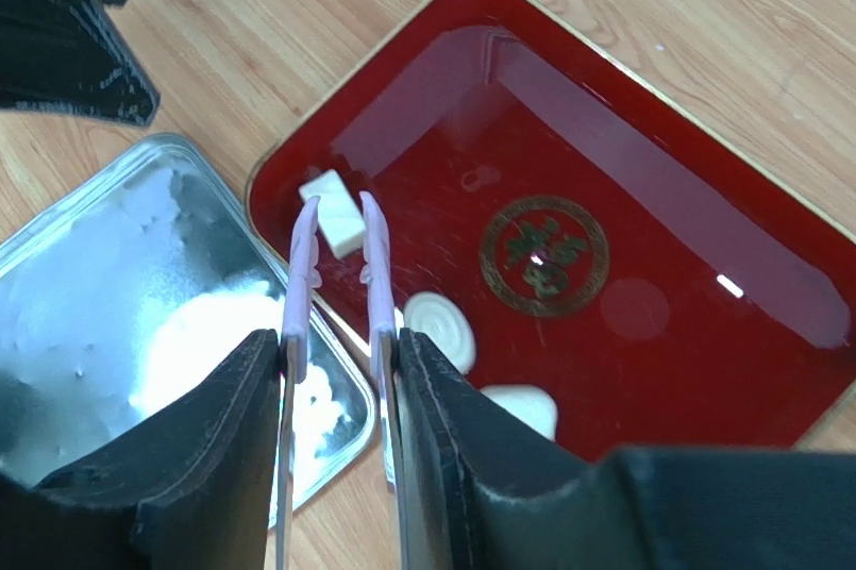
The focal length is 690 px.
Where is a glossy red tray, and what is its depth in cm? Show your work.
Position in the image: (663, 289)
Endpoints: (343, 82), (813, 424)
Apparent span = sqrt((813 - 343)^2 + (424 - 82)^2) = 581 px
Physical span ≈ 23.8 cm
Depth = focal length * physical span / apparent span = 690 * 23.8 / 581 = 28.3 cm
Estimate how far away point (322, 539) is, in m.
0.29
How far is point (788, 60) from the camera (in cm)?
30.6
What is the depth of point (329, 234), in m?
0.31
